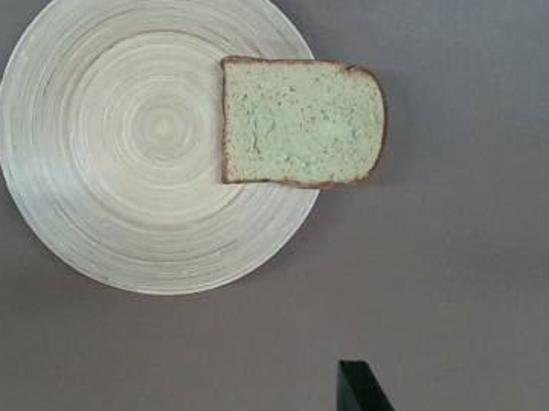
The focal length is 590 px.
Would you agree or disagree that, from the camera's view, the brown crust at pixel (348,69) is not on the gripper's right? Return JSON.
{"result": "disagree"}
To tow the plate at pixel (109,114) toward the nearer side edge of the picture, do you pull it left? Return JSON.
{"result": "yes"}
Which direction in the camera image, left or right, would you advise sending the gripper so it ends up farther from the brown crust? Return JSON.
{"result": "left"}
